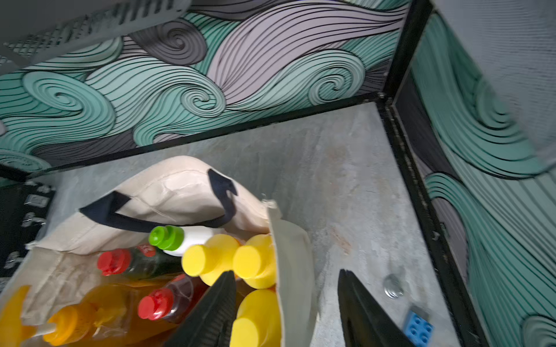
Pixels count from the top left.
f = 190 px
What is the depth value of the point at (62, 99), in inches? No need to be exact. Digits only.
18
What is the depth value of the point at (82, 138), in inches? No need to be exact. Digits only.
23
What is the depth value of the point at (365, 110), in inches? No need to be exact. Digits only.
20
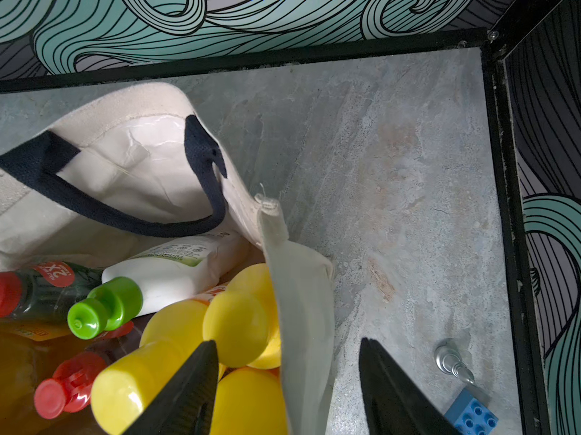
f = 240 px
What is the depth value of the point at (111, 418), in inches? No need to be exact. Digits only.
4
What is the depth value of the point at (1, 207), in inches? No need to be exact. Digits only.
7
What is the depth value of the point at (524, 398), in inches? No need to be exact. Digits only.
12
